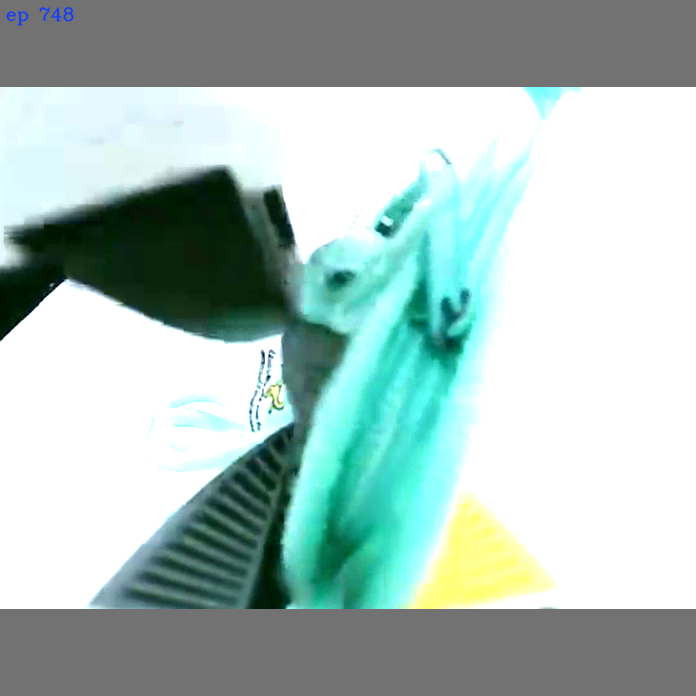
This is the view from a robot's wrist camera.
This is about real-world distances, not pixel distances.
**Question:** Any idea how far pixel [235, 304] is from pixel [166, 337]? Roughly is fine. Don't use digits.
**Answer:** thirty centimetres

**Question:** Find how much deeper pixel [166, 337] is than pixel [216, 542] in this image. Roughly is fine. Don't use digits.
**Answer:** twenty-seven centimetres

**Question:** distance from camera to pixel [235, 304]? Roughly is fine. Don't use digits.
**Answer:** nine centimetres

